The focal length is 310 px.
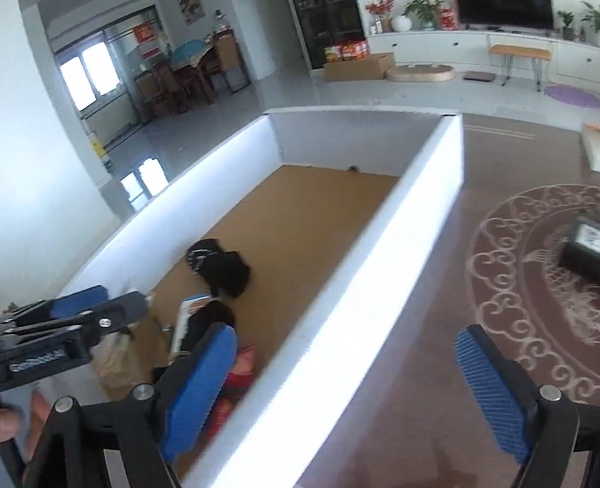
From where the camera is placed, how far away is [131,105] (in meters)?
4.467

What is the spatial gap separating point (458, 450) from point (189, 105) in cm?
497.4

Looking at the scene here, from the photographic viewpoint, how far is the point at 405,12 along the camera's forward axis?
227.8 cm

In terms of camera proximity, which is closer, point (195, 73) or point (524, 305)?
point (524, 305)

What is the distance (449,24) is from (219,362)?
307.9 centimetres

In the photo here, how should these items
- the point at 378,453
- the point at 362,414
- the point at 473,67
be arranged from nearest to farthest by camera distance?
1. the point at 378,453
2. the point at 362,414
3. the point at 473,67

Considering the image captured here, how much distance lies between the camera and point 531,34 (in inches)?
64.35

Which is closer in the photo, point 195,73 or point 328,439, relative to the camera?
point 328,439

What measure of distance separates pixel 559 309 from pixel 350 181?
1.005 feet

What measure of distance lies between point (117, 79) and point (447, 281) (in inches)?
228.86

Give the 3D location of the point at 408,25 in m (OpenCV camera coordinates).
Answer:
(0.956, -2.100, 2.320)

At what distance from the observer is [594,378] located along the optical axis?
0.139m

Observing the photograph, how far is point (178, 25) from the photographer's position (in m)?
4.167

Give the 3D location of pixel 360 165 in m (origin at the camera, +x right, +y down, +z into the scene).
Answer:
(0.085, -0.113, 0.433)

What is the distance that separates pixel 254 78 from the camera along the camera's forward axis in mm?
4127

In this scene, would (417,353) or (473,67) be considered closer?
(417,353)

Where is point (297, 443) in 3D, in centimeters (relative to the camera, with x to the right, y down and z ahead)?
(-0.5, 11.9, 16.0)

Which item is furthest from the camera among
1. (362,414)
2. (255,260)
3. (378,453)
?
(255,260)

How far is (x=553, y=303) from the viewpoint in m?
0.199

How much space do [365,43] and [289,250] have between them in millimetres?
3068

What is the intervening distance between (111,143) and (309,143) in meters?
5.086

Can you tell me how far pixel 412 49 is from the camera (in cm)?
240.3

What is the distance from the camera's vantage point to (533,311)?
203 mm
